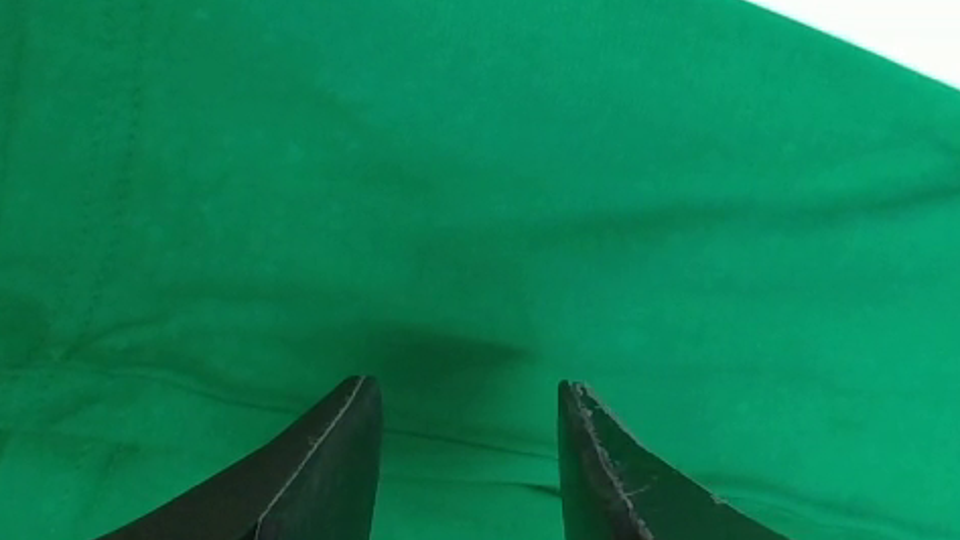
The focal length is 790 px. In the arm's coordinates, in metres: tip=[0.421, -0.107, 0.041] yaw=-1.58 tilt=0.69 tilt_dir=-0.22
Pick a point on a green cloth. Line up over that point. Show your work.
Green cloth: at (305, 114)
Spot straight below the gripper: (451, 355)
Gap right in the picture ≈ -0.029 m
Gap up in the picture ≈ 0.052 m
Picture right, in the arm's axes = (cos(yaw), sin(yaw)) = (cos(-1.58), sin(-1.58)) = (-0.009, -1.000)
Picture up, in the arm's axes = (-sin(yaw), cos(yaw)) = (1.000, -0.009)
Move = gap right × picture right + gap up × picture up = -0.029 × (-0.009, -1.000) + 0.052 × (1.000, -0.009) = (0.052, 0.029) m
Goal = tip + move = (0.421, -0.107) + (0.052, 0.029) = (0.473, -0.078) m
Length of the move = √(0.052² + 0.029²) = 0.060 m
Lined up before the move (within 0.02 m)? 0.060 ≥ 0.02, so no
